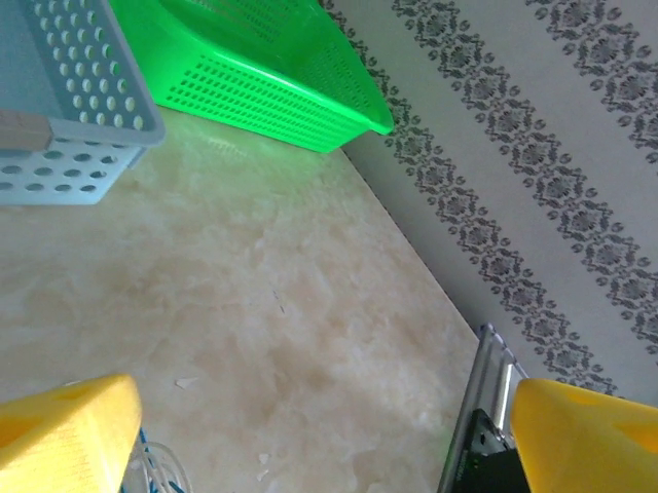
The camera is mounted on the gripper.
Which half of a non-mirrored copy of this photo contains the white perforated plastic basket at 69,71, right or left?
left
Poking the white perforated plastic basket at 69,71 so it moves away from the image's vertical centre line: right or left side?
right
